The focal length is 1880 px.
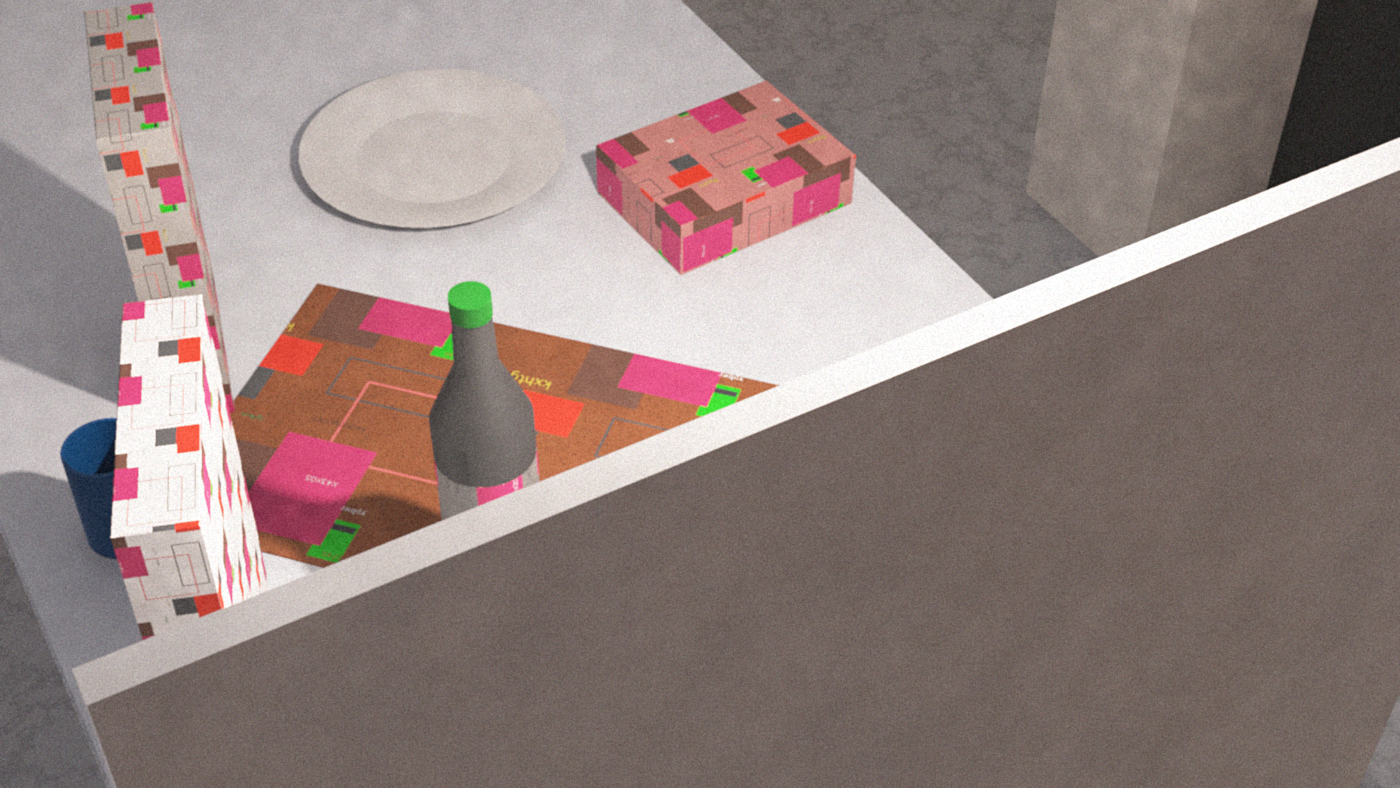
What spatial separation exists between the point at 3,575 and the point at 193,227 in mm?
1226

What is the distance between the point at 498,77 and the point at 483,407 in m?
0.73

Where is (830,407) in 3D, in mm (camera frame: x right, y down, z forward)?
(58, 6, 842)

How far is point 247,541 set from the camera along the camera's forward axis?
1385mm

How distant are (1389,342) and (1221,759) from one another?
0.39 meters

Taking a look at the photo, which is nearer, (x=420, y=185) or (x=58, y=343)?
(x=58, y=343)

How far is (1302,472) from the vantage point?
1.12 m

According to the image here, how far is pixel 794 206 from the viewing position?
1.80 meters

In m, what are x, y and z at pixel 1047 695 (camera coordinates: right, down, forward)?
(0.210, 0.182, 1.134)

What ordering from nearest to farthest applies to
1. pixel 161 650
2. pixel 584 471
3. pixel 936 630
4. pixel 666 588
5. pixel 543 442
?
pixel 161 650 < pixel 584 471 < pixel 666 588 < pixel 936 630 < pixel 543 442

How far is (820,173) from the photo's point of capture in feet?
5.88

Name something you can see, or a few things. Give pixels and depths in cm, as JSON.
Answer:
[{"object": "box", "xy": [149, 164], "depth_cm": 143.5}]

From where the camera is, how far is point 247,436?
1.61 metres

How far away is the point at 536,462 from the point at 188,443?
28.7cm

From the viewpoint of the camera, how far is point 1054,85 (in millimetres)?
2976

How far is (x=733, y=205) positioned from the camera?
5.737 feet

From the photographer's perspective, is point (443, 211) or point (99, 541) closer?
point (99, 541)

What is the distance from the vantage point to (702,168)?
1788 millimetres
